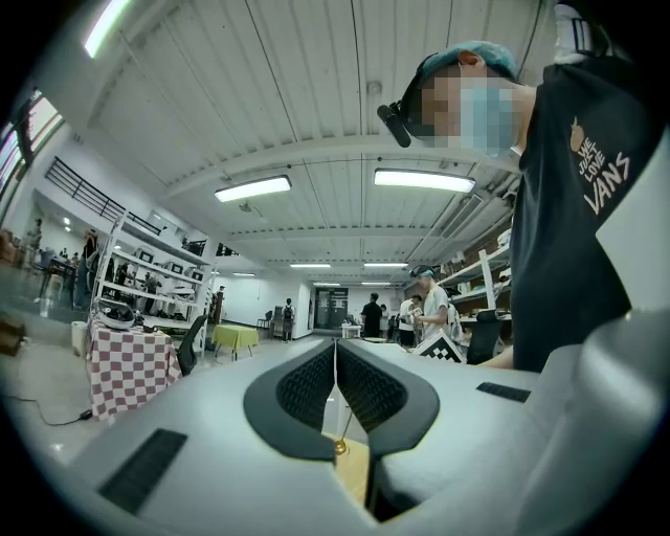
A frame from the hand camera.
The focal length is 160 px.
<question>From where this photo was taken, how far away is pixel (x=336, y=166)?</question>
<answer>Roughly 6.5ft.</answer>
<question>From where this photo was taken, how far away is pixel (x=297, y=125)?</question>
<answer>Roughly 4.6ft.</answer>
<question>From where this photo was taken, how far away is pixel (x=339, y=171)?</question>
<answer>Roughly 6.8ft.</answer>
